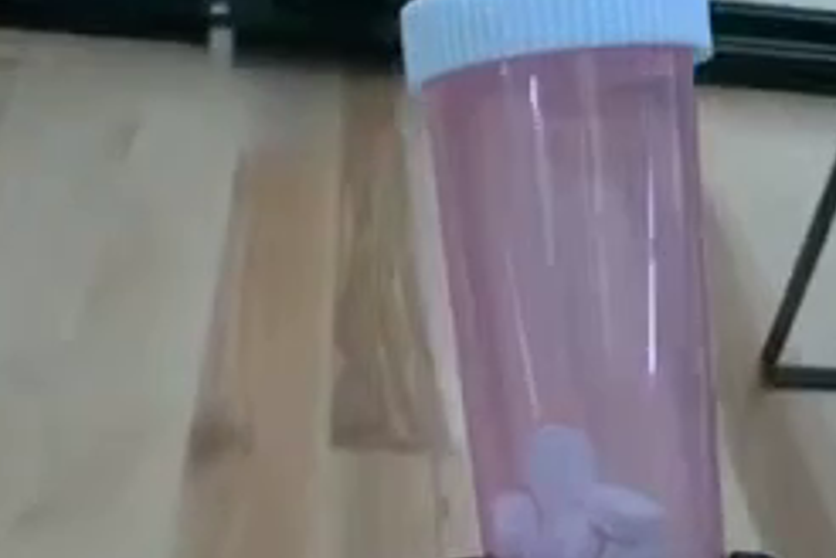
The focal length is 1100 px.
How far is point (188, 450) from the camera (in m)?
0.34
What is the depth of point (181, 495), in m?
0.32
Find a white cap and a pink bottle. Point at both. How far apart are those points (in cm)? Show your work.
White cap: pixel (623, 1), depth ~ 8.5 cm
Pink bottle: pixel (555, 52), depth ~ 8.5 cm
Gap across the image ~ 0.6 cm
Depth gap = 8.5 - 8.5 = 0.0 cm
Straight-line distance = sqrt(gap across the image**2 + depth gap**2) = sqrt(0.6**2 + 0.0**2) = 0.6 cm
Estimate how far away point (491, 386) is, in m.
0.09
